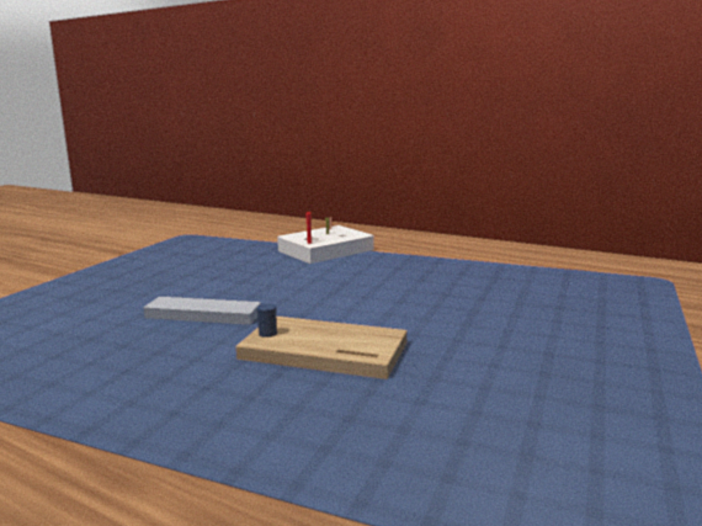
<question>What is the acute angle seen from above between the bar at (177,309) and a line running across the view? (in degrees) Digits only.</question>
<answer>11</answer>
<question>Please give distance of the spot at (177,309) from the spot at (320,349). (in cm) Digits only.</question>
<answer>14.1</answer>
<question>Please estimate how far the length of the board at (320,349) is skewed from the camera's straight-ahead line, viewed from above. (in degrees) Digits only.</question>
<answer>73</answer>
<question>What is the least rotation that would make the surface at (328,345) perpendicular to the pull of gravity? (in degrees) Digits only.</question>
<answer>0</answer>
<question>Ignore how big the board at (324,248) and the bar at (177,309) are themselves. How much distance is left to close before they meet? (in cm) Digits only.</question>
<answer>14.4</answer>
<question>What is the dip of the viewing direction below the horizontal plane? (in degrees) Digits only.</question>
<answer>16</answer>
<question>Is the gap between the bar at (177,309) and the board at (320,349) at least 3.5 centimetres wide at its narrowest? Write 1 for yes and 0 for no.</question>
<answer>0</answer>
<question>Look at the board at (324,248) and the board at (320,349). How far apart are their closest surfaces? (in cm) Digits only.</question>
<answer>17.3</answer>
